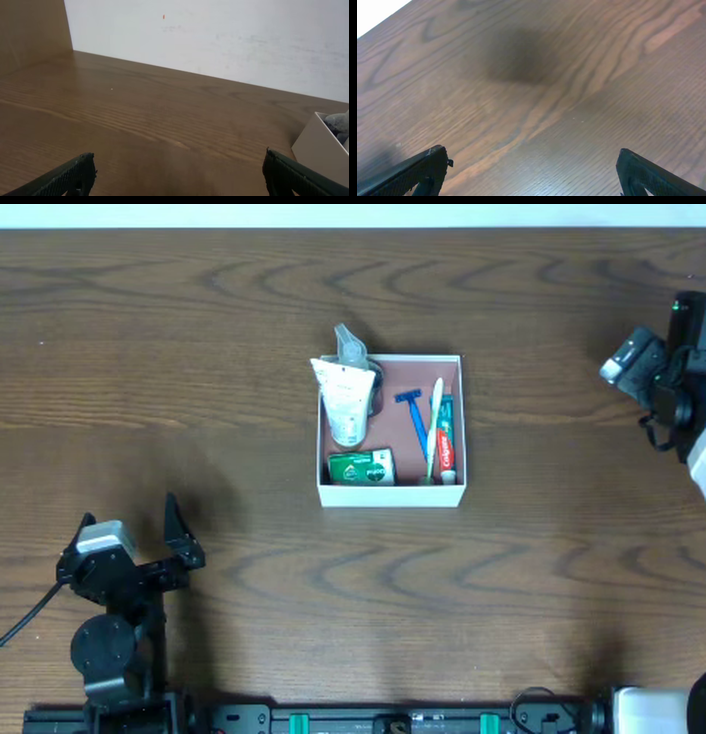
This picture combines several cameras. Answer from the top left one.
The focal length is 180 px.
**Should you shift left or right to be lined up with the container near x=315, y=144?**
right

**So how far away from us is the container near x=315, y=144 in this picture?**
approx. 28.2 centimeters

